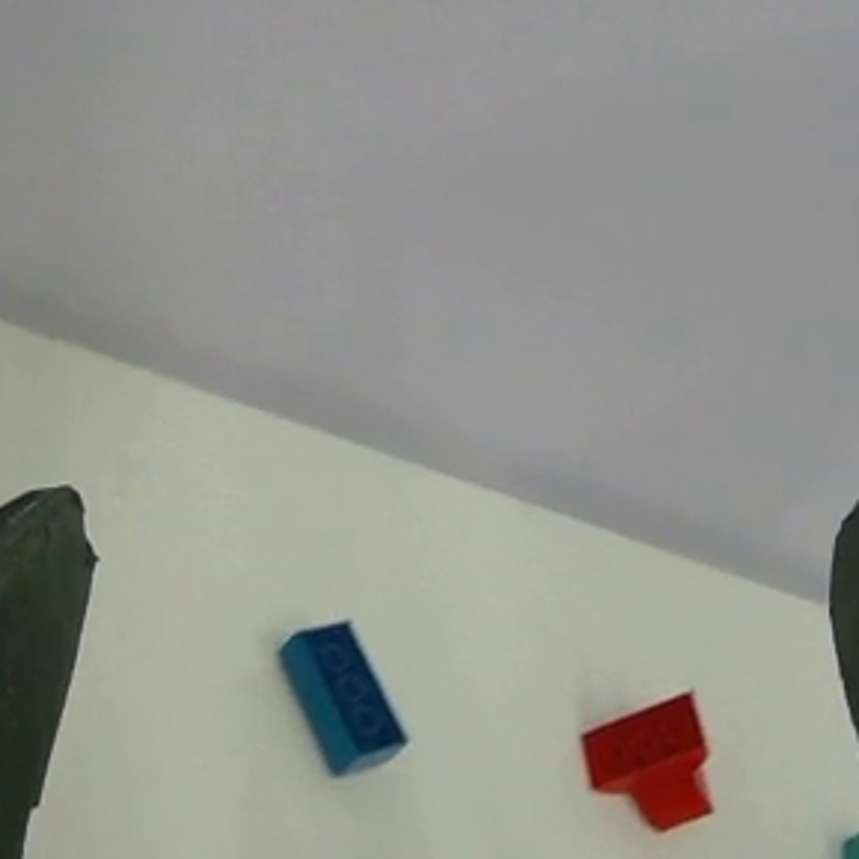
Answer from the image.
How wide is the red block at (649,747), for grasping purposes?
Around 5.8 cm, I'd say.
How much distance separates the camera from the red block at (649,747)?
Its depth is about 64.3 cm.
